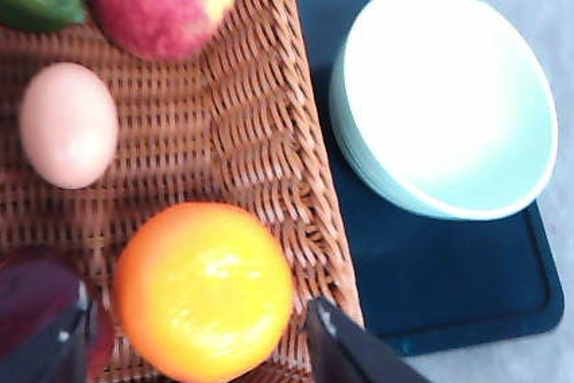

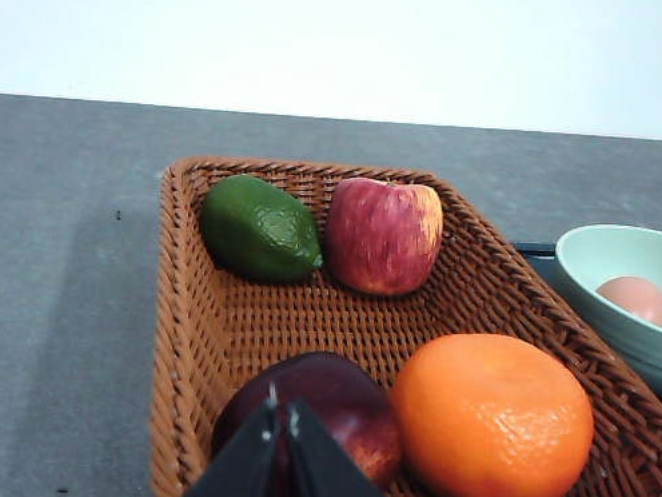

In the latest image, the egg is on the right.
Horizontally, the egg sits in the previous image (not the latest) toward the left.
